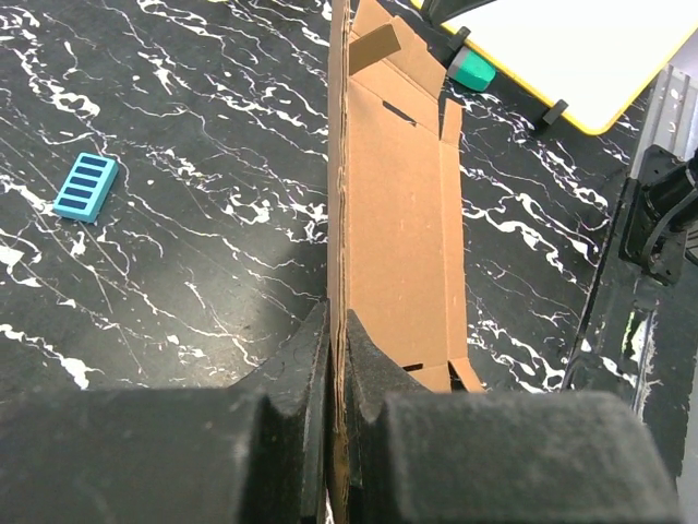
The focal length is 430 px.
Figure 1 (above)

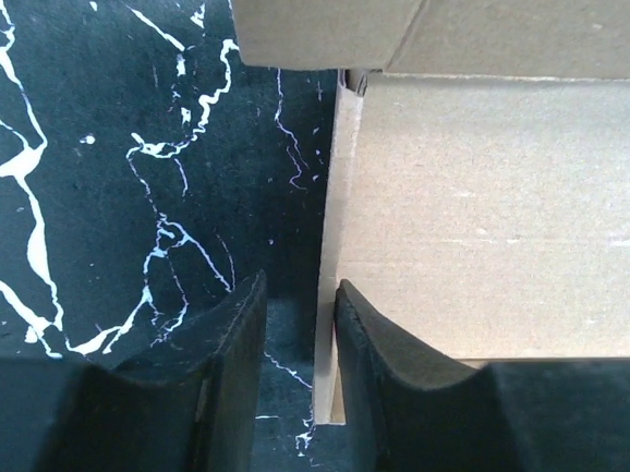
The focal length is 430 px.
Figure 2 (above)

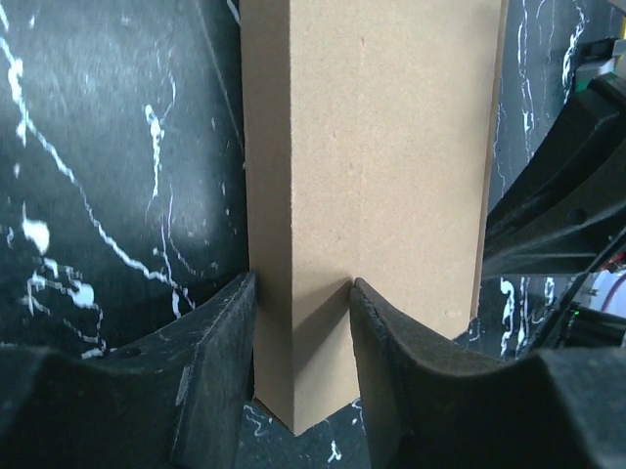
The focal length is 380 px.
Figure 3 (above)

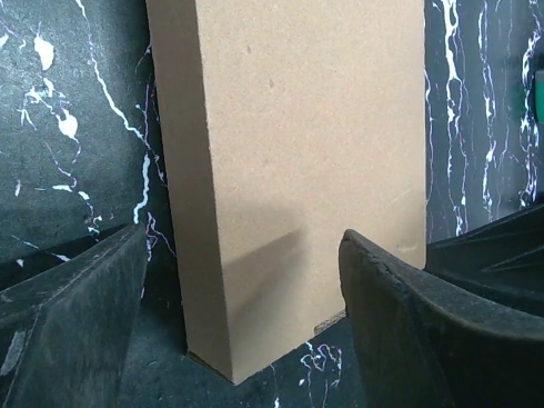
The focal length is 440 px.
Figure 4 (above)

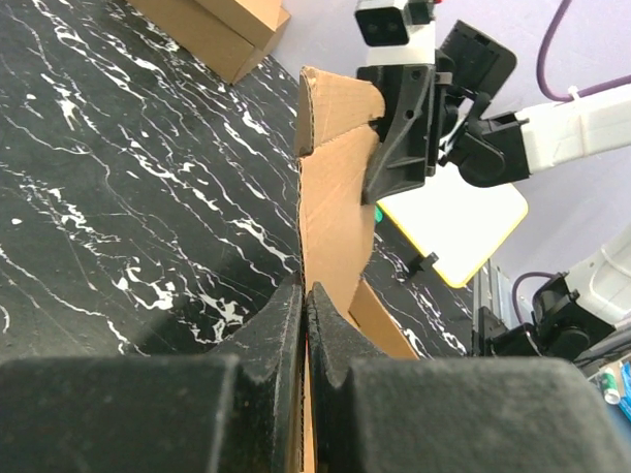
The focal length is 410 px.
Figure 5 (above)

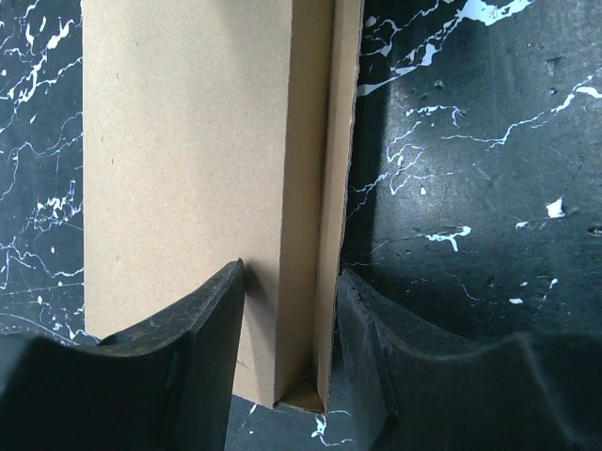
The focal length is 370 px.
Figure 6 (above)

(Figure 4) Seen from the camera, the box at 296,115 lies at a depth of 15.2 cm.
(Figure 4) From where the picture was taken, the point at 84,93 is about 13.1 cm away.
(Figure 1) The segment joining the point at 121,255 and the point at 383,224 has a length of 21.5 cm.
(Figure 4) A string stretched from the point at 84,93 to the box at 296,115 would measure 7.0 cm.
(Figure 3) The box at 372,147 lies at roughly 14.2 cm from the camera.
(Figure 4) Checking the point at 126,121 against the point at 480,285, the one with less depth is the point at 126,121.
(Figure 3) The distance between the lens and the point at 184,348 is 7.8 cm.
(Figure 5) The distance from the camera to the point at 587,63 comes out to 62.4 cm.
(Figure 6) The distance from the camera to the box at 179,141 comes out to 16.2 cm.
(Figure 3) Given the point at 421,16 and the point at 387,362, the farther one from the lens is the point at 421,16.
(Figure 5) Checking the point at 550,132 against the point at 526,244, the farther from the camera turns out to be the point at 526,244.
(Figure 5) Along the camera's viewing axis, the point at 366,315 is 37.7 cm out.
